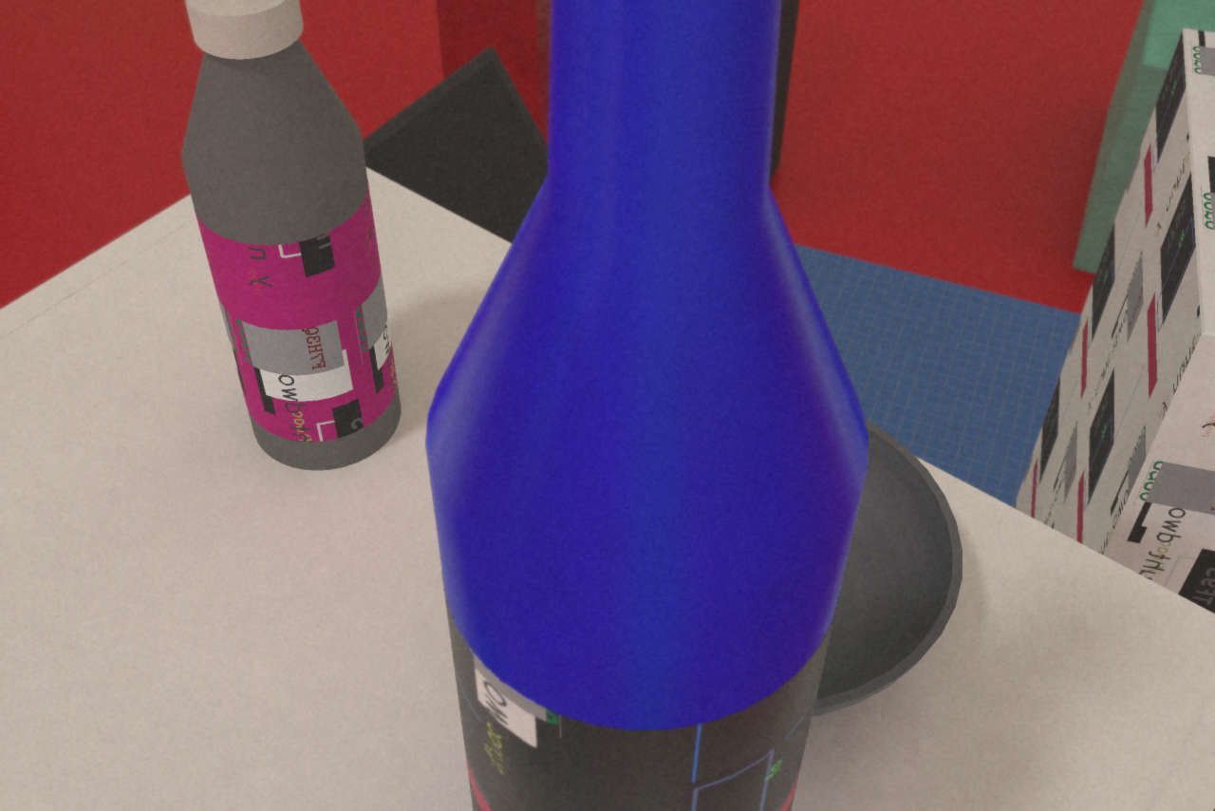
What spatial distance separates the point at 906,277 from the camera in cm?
116.1

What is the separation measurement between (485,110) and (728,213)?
3.086ft

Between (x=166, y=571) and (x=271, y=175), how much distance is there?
0.14 m

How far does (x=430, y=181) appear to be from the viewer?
1.05 meters

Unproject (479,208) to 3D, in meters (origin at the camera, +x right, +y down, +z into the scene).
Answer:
(-0.103, -0.158, 1.081)

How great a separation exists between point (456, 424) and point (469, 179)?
88.3 cm

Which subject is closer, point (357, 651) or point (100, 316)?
point (357, 651)

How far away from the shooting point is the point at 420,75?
8.407 feet

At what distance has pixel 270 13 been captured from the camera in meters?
0.36

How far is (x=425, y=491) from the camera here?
0.46 m

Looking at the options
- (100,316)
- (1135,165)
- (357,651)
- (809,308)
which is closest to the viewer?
(809,308)

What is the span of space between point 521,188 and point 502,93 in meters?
0.08

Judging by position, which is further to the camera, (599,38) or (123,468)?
(123,468)

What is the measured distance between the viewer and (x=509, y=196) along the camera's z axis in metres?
1.10

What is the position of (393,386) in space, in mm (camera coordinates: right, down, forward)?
(-75, -7, 472)

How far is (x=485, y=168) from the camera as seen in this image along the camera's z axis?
1088 mm

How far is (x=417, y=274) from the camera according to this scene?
0.54 meters
